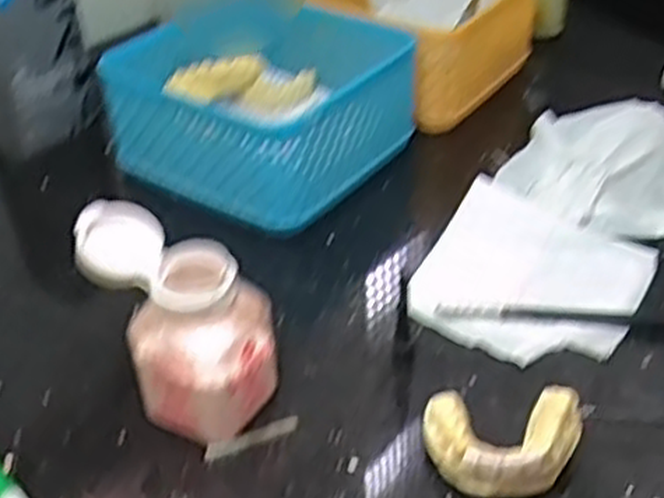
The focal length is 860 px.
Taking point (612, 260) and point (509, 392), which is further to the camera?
point (612, 260)

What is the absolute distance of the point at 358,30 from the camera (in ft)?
1.62

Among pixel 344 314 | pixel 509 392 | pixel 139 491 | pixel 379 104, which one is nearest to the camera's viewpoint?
pixel 139 491

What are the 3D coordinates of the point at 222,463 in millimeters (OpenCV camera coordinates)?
(-40, 80, 324)

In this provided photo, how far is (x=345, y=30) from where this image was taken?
49.8 cm

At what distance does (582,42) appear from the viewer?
2.626 ft

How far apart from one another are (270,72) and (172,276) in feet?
0.87

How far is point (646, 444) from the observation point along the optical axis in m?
0.32

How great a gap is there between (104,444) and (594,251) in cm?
23.9

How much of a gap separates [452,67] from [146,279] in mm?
251

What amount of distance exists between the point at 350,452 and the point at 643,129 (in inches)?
9.29

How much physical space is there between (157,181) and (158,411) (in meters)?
0.17

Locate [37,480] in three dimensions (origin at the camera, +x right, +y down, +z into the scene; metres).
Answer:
(-0.107, 0.084, 0.322)

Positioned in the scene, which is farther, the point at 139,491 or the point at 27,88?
the point at 27,88

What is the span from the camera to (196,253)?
1.024 feet

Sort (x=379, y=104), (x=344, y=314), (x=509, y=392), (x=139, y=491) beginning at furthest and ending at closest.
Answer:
(x=379, y=104), (x=344, y=314), (x=509, y=392), (x=139, y=491)

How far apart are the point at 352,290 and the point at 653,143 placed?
174mm

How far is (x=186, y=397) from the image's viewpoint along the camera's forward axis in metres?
0.31

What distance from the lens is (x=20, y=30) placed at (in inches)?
18.59

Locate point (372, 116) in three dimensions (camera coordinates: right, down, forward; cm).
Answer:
(2.2, -7.1, 46.0)

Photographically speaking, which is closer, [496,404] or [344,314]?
[496,404]

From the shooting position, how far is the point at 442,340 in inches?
14.59

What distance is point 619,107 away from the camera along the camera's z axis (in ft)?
1.48
